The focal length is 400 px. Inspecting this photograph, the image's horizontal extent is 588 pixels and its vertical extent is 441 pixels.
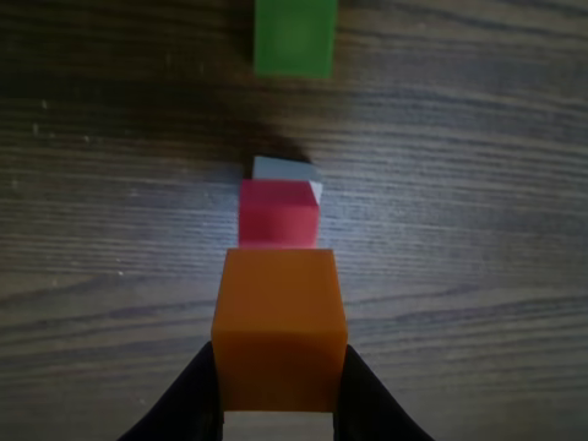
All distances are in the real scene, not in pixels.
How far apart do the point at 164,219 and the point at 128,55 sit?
6.9 centimetres

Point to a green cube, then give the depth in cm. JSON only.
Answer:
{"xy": [294, 36], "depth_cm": 12.7}

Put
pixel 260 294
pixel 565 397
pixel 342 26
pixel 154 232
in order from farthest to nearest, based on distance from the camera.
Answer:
pixel 565 397 > pixel 154 232 > pixel 342 26 > pixel 260 294

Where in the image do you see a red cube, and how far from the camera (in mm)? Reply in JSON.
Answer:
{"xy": [278, 217], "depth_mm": 126}

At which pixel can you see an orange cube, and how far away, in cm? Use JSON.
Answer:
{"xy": [279, 321], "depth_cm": 8.0}

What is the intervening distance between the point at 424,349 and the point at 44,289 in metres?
0.197

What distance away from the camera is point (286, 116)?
0.536 ft

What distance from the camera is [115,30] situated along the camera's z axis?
5.71 inches

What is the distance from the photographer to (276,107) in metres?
0.161

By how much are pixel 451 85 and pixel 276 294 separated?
0.126 m

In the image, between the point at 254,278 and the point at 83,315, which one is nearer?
the point at 254,278

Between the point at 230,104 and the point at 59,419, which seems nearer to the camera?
the point at 230,104

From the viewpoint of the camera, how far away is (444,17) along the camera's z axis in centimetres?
15.4

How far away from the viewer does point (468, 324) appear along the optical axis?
8.44 inches

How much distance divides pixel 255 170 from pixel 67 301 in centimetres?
11.5

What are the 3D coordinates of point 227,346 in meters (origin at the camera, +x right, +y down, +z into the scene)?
(-0.014, 0.025, 0.079)

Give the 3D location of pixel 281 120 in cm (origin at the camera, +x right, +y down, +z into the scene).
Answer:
(-0.6, -4.1, 16.4)

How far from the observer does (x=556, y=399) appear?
24.2cm

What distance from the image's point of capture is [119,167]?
0.541ft

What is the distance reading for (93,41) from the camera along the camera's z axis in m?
0.145
